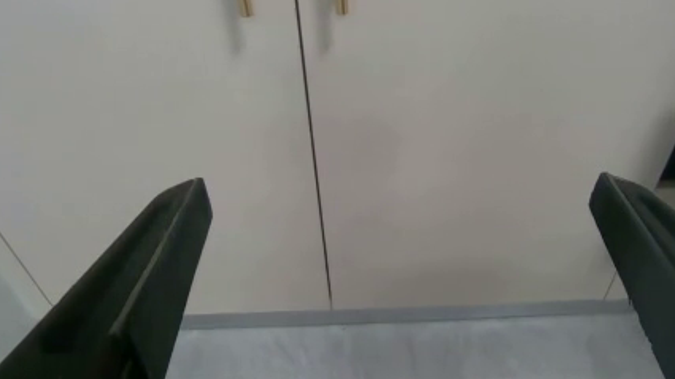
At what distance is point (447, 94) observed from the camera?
46.3 centimetres

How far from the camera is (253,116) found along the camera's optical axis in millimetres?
484

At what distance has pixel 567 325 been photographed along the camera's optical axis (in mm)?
741

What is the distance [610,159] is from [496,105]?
0.145 m

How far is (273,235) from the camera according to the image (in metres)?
0.589

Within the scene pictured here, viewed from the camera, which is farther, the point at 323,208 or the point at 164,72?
the point at 323,208

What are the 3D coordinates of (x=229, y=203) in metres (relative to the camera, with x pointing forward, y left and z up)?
(0.557, 0.116, -0.015)

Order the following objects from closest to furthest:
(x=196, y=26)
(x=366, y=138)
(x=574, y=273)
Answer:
(x=196, y=26)
(x=366, y=138)
(x=574, y=273)

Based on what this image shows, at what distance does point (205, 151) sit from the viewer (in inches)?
20.14

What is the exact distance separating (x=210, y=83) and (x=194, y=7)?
6.7 cm

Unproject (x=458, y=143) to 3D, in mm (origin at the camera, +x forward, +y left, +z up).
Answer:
(499, -118, 45)

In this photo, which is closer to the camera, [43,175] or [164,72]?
[164,72]

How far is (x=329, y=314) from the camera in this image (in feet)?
2.539

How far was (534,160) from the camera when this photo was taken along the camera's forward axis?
1.675 feet

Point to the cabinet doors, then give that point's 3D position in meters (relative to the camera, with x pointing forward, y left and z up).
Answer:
(494, 99), at (0.465, -0.144, 0.083)

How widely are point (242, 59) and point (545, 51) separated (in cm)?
25.9

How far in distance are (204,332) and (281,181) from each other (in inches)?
14.97

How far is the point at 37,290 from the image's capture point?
0.669 metres
